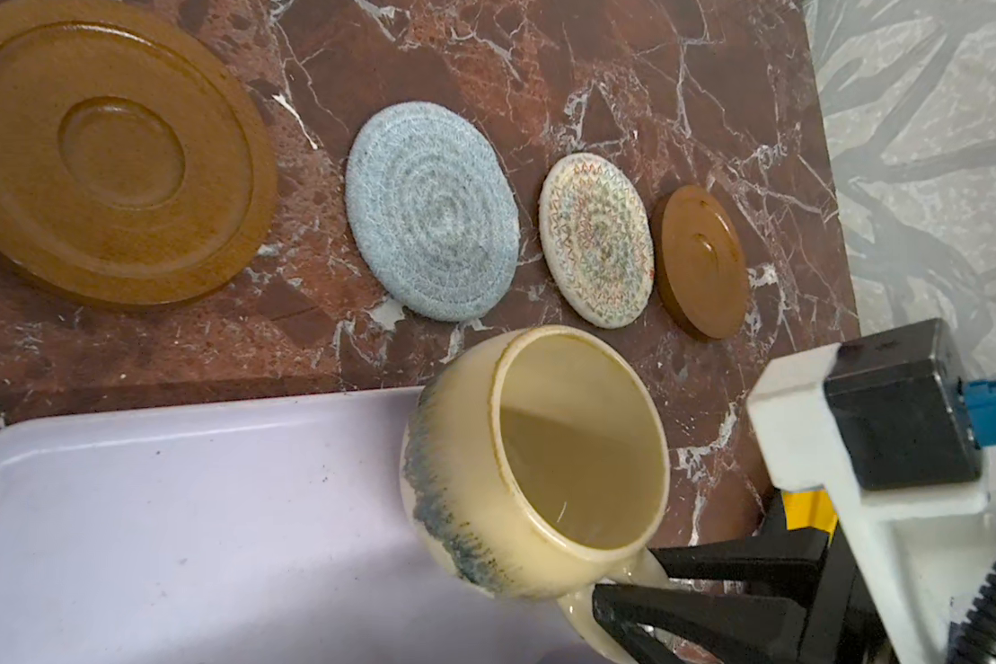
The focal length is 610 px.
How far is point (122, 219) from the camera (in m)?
0.22
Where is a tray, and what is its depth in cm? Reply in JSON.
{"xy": [124, 548], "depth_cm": 21.0}
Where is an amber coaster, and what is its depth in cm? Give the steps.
Pixel: (106, 163)
Endpoints: (5, 255), (197, 43)
Size in the image = √((197 − 5)² + (255 − 43)²) = 286 px
Real size ≈ 10.6 cm
Distance = focal length × real size ÷ size in the image = 610 × 10.6 ÷ 286 = 22.6 cm
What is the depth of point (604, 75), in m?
0.43
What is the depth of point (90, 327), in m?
0.22
